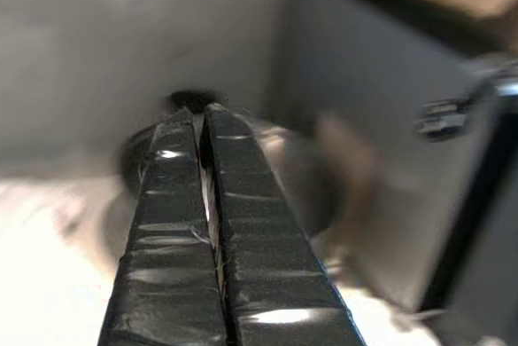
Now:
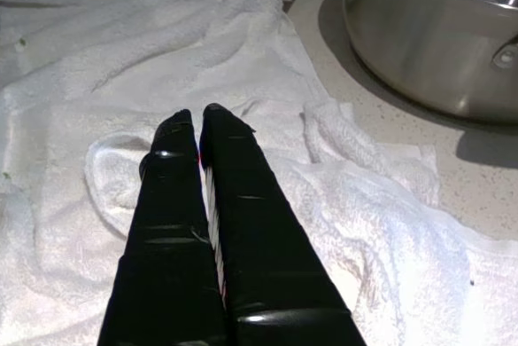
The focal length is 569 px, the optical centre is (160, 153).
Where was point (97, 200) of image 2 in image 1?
out of view
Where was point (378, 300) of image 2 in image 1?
out of view
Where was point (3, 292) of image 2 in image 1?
out of view
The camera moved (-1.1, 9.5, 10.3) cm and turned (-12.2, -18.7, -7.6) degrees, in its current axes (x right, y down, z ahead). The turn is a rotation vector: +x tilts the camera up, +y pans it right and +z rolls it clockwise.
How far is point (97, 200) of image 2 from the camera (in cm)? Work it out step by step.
Same point in image 1: out of view, so can't triangulate
Estimated depth ≈ 37.7 cm
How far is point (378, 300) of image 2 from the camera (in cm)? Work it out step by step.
Same point in image 1: out of view, so can't triangulate
Estimated depth ≈ 30.6 cm
